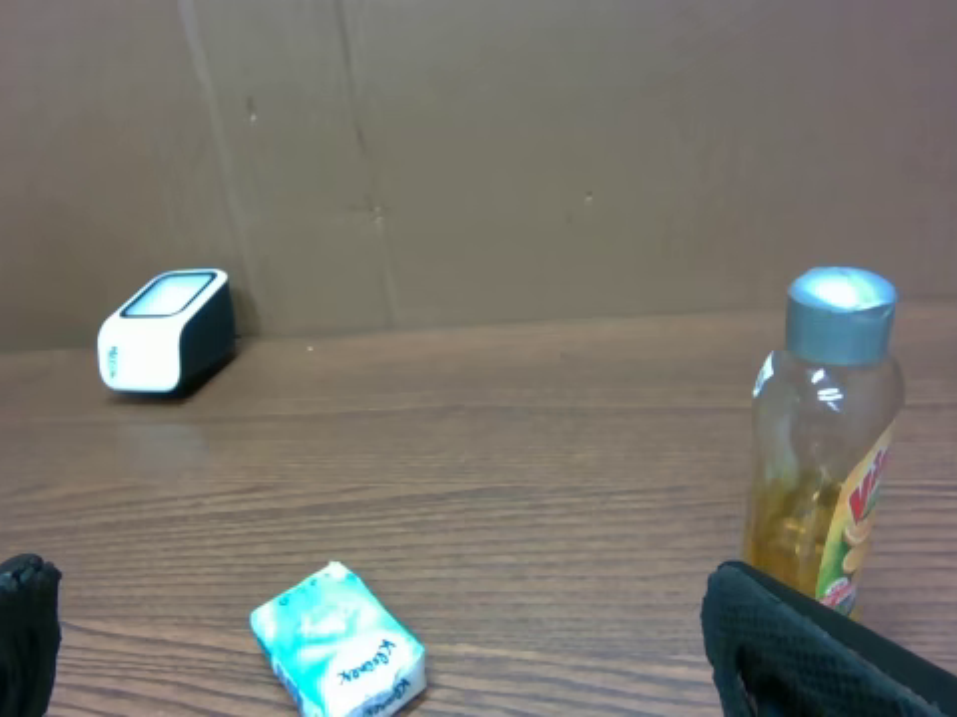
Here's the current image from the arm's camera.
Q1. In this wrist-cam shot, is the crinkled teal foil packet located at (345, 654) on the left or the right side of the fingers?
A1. left

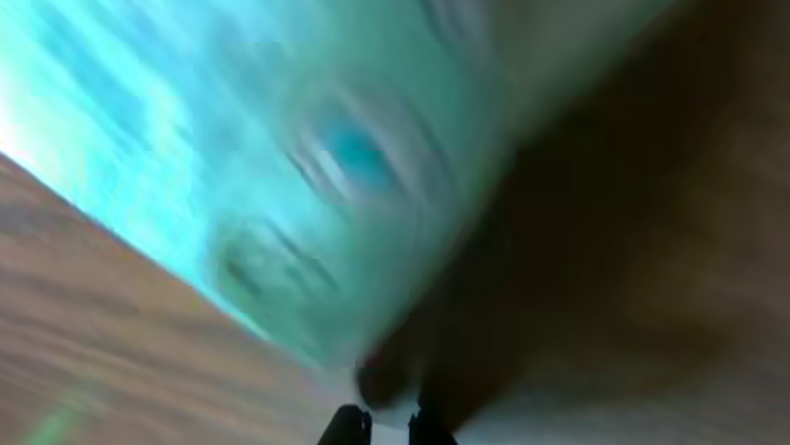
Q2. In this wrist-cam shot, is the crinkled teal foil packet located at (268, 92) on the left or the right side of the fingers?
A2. left

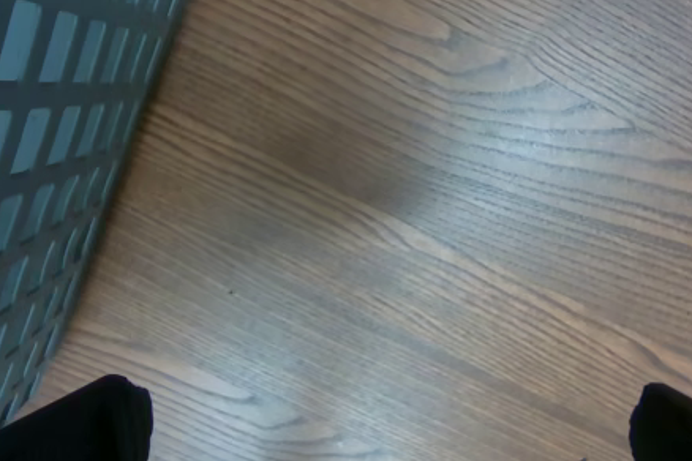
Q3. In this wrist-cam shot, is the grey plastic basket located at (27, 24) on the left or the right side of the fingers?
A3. left

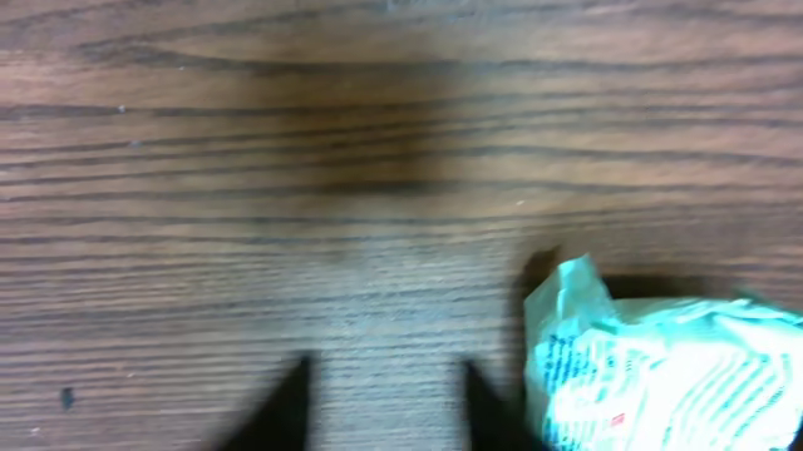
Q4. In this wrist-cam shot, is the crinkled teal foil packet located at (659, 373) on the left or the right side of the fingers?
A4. right

